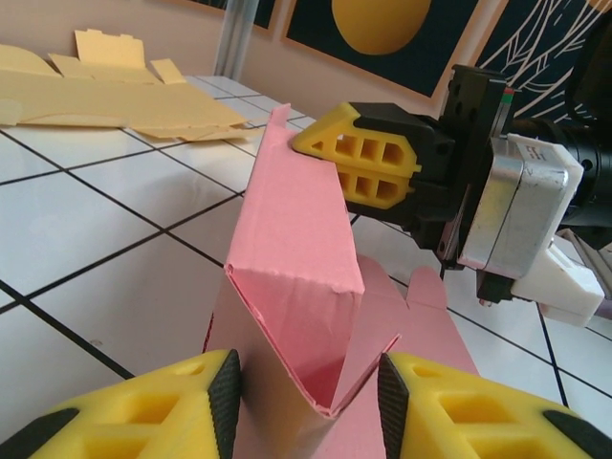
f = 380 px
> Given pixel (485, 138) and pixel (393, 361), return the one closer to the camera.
pixel (393, 361)
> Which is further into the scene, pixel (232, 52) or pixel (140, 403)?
pixel (232, 52)
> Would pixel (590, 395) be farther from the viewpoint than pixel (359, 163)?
yes
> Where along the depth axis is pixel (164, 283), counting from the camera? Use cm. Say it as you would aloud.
twenty-three centimetres
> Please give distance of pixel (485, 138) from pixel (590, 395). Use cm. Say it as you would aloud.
twenty-three centimetres
